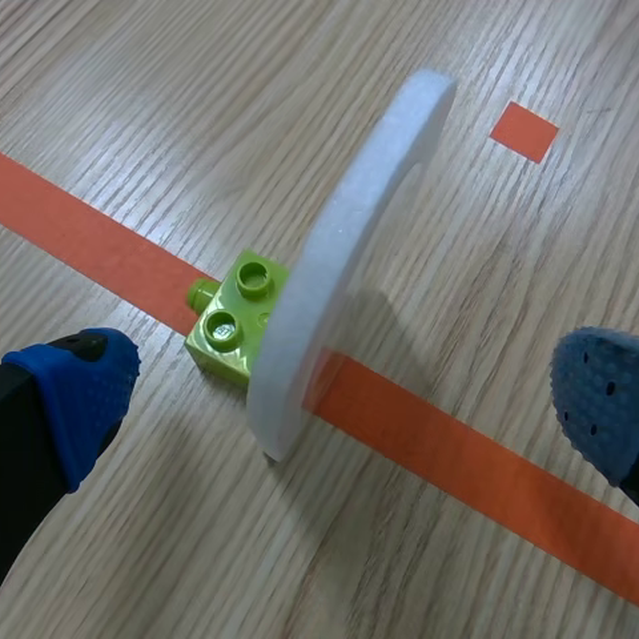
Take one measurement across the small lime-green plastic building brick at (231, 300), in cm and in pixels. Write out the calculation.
True size ≈ 3.5 cm
Edges: (206, 369), (250, 252)
Size in pixels = sqrt((250 - 206)^2 + (369 - 252)^2) = 125 px
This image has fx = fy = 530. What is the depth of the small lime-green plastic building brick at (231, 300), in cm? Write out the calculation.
Distance from the camera = focal length * true size / size in pixels = 530 * 3.5 / 125 = 14.8 cm
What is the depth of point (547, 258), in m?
0.173
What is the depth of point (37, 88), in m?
0.185
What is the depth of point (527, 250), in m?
0.173
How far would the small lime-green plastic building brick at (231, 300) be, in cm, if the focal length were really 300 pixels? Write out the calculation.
Distance from the camera = focal length * true size / size in pixels = 300 * 3.5 / 125 = 8.4 cm
